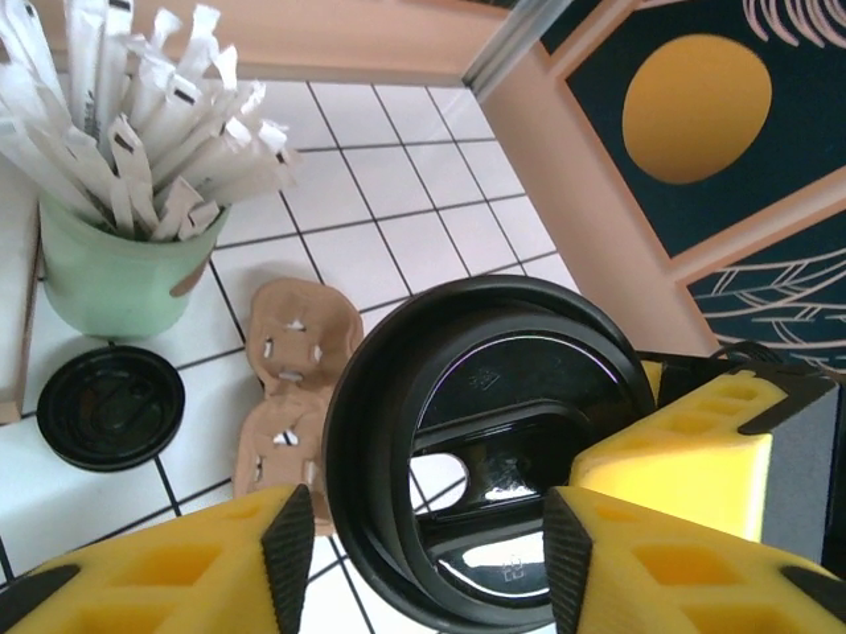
Query: Leave the rightmost of the two items and take the other. Which one gets taken, the brown pulp cup carrier near (307, 330) or the black lid near (113, 403)?
Result: the black lid
Query: Suppose something hits the brown pulp cup carrier near (307, 330) on the side next to the black lid near (113, 403). Does the brown pulp cup carrier near (307, 330) move right or left in the image?
Result: right
